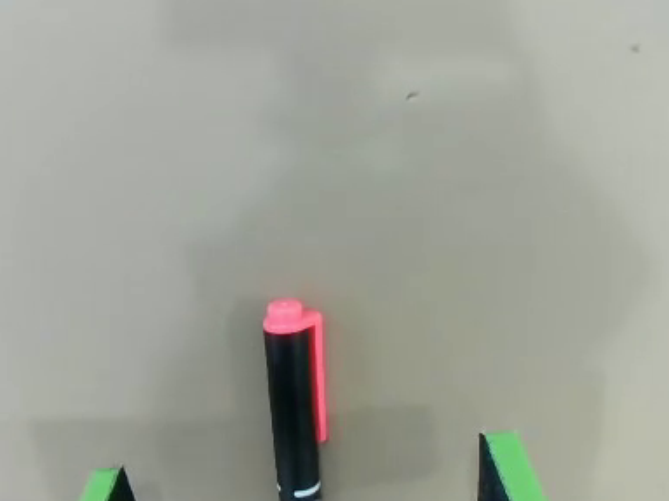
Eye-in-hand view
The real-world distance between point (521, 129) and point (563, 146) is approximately 0.01 metres.
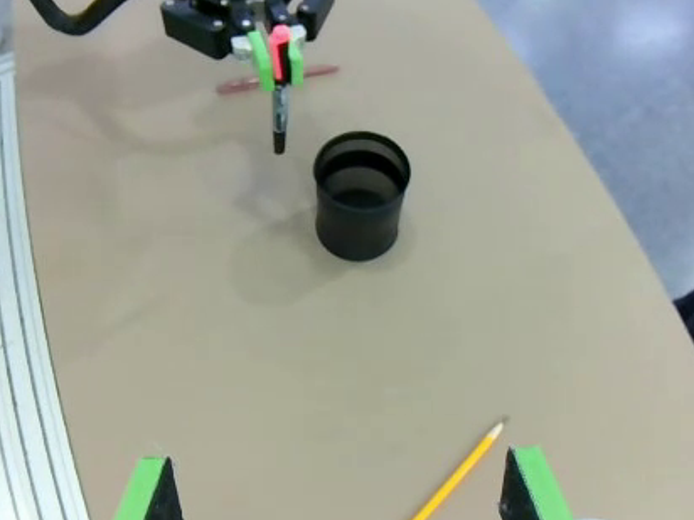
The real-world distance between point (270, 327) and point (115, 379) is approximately 0.15 metres.
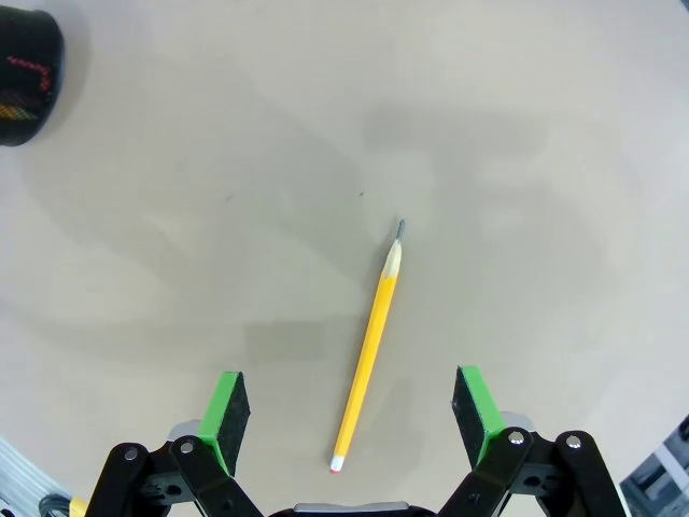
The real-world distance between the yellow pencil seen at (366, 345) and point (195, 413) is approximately 0.12 metres.
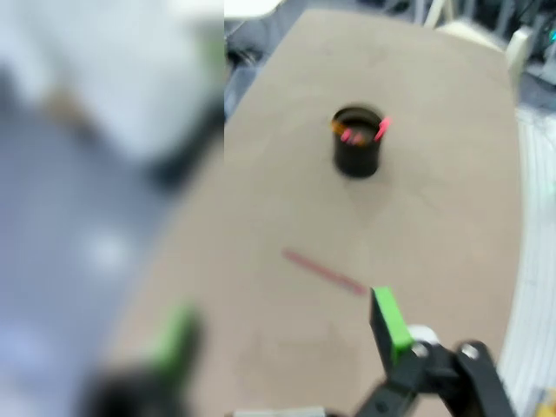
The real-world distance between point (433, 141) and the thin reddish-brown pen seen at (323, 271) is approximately 0.33 metres.
